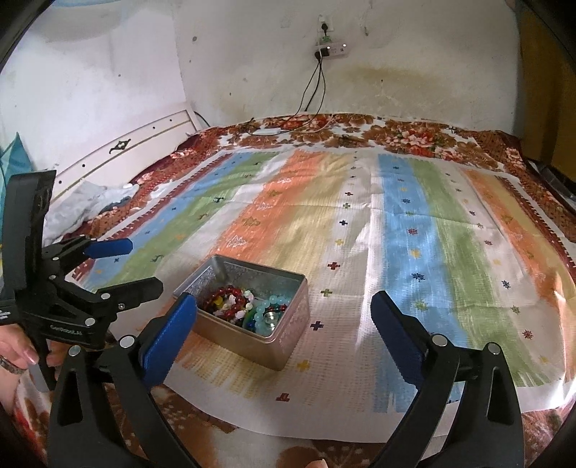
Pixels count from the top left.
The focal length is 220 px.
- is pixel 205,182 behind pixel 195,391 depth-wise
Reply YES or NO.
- YES
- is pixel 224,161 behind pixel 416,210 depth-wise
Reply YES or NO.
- YES
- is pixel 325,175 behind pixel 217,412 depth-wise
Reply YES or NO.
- YES
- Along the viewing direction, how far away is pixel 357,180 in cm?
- 56.4cm
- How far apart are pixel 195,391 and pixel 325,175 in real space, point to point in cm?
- 59.4cm
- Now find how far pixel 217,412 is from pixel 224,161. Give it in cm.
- 86.8cm
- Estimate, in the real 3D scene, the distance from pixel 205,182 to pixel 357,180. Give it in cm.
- 48.4cm
